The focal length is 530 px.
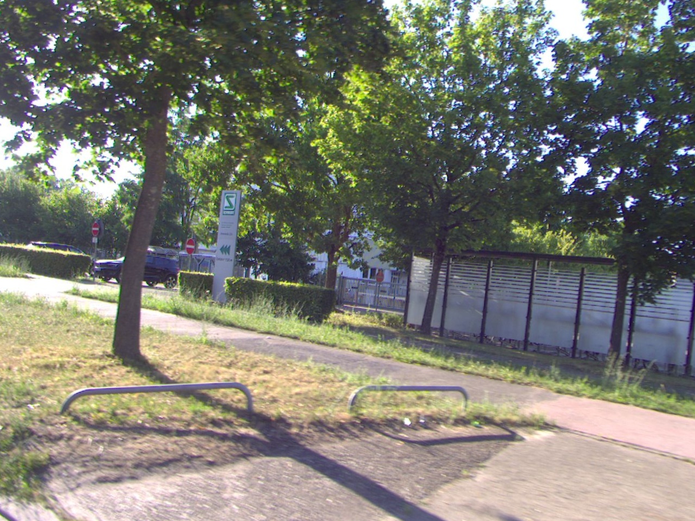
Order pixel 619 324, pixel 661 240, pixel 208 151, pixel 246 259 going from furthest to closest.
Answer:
1. pixel 246 259
2. pixel 208 151
3. pixel 619 324
4. pixel 661 240

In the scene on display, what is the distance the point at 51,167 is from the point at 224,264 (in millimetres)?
12854

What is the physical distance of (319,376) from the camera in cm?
778

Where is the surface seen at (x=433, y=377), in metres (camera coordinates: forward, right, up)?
(8.70, 1.43, -1.87)

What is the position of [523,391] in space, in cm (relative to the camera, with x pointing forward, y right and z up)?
(818, 280, -200)

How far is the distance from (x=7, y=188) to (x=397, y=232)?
63187 millimetres

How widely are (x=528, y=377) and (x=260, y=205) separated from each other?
14.6 m

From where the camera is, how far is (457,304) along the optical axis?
58.6 ft

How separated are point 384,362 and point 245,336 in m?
3.50

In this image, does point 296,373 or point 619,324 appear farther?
point 619,324

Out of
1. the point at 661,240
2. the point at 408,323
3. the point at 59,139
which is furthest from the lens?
the point at 408,323

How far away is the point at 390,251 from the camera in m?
26.2

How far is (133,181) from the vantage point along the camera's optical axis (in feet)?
156

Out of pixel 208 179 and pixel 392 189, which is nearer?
pixel 392 189

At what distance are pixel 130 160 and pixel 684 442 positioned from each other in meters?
8.37

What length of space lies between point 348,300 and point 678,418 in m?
33.6

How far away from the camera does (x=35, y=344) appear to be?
846 centimetres

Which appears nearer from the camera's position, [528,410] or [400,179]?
[528,410]

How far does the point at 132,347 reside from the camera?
766 centimetres

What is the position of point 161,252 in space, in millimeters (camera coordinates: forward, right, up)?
(44000, -14662, 558)

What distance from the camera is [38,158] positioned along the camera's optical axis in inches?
285

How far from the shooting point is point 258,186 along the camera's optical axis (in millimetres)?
19945

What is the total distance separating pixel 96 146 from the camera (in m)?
6.94
